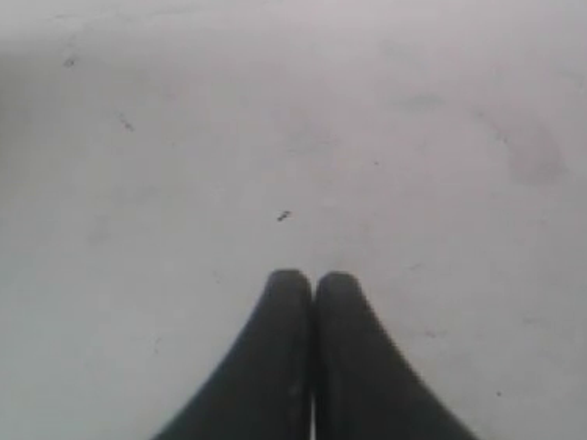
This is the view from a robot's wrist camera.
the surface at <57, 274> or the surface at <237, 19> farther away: The surface at <237, 19>.
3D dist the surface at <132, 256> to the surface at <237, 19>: 19 centimeters.
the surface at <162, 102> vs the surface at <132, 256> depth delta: 7 centimeters.
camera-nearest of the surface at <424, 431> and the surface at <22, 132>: The surface at <424, 431>.
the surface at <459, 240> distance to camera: 34 centimeters.
